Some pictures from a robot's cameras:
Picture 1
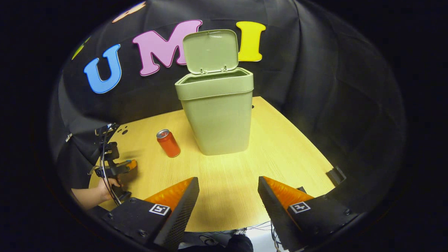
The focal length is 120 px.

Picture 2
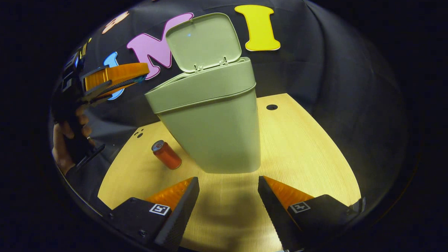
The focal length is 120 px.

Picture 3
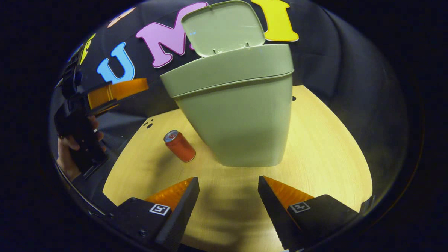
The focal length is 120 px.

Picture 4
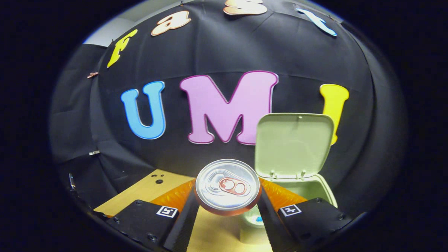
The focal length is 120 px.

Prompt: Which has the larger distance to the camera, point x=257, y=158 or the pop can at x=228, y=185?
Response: Point x=257, y=158 is deeper.

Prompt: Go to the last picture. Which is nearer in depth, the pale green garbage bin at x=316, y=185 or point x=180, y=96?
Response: It looks like the pale green garbage bin at x=316, y=185 is nearer.

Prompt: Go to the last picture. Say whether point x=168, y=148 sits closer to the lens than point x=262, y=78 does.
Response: no

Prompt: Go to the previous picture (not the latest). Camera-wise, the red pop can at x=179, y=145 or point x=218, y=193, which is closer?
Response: Point x=218, y=193 is nearer the lens.

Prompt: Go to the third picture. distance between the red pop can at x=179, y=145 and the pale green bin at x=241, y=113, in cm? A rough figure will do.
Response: Roughly 23 cm.

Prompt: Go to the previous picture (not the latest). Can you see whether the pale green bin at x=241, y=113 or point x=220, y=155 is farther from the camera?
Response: Point x=220, y=155, it's more distant.

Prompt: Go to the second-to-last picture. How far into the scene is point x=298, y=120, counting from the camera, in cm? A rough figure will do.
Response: 36 cm.

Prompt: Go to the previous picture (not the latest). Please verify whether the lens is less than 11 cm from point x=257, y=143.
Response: no

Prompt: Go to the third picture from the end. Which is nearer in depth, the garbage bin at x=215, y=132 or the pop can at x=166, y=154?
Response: The garbage bin, by the look of it.

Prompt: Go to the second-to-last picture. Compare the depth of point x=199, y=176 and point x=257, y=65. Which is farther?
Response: Point x=199, y=176 is further away.

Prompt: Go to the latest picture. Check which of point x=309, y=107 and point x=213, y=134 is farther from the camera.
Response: Point x=213, y=134 is the more distant one.

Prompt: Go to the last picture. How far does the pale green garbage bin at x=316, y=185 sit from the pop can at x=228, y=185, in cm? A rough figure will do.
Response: They're about 29 cm apart.

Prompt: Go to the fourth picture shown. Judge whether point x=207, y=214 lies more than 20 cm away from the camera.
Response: yes

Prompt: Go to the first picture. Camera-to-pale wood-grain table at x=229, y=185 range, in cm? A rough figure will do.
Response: Estimated at 31 cm.

